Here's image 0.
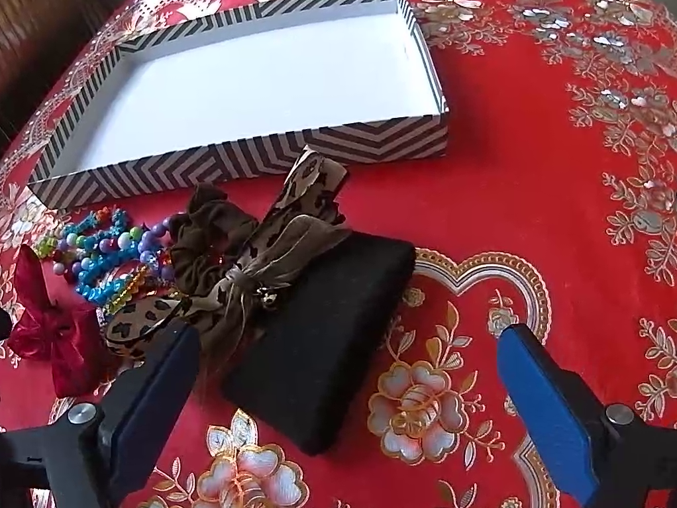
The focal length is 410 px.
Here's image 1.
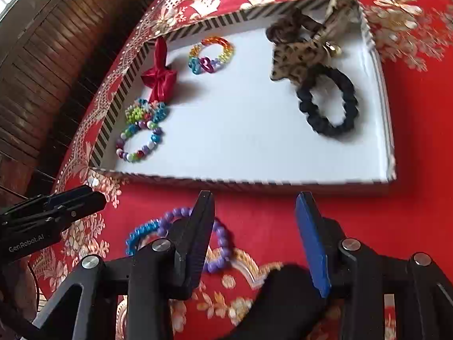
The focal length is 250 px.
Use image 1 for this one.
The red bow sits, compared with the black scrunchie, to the left in the photo.
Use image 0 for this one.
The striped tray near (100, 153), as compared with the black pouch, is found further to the left in the image.
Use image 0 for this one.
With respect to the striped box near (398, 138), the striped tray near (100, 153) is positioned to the left in the frame.
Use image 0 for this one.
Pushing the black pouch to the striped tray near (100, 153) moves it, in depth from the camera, farther
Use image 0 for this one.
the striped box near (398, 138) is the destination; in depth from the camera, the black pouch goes farther
